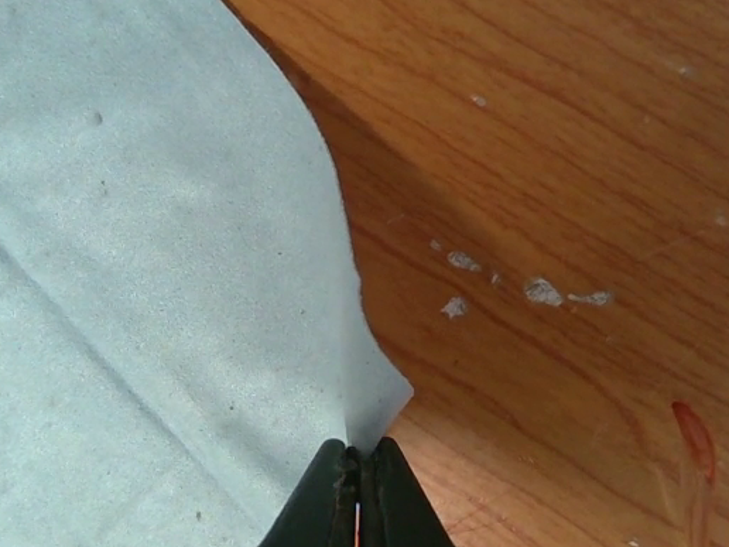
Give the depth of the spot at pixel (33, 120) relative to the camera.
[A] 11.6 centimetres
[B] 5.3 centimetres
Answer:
[A] 11.6 centimetres
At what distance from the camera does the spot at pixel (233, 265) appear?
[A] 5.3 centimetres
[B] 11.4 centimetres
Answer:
[B] 11.4 centimetres
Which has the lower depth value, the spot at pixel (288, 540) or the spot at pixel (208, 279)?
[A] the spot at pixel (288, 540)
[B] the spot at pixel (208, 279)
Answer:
[A] the spot at pixel (288, 540)
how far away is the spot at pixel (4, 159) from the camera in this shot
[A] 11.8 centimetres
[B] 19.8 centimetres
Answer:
[A] 11.8 centimetres
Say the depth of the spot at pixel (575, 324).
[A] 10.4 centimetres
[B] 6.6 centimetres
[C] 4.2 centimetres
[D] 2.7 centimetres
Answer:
[A] 10.4 centimetres
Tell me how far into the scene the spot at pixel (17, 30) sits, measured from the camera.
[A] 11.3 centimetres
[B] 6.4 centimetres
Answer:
[A] 11.3 centimetres
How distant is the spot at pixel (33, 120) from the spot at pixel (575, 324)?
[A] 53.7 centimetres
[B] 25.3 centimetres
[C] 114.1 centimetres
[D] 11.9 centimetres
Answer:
[D] 11.9 centimetres
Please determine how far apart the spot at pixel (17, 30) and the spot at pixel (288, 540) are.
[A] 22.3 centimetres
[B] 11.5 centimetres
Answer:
[B] 11.5 centimetres
